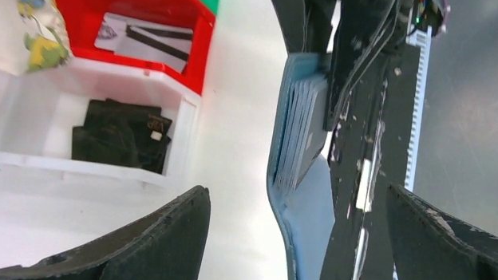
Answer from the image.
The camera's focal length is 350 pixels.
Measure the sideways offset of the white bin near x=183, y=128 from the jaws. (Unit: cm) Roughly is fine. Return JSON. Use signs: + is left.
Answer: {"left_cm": 13}
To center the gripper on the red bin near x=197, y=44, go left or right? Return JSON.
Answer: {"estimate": "left"}
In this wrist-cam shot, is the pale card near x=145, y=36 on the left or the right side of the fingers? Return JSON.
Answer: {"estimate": "left"}
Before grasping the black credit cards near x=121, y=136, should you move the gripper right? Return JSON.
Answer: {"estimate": false}
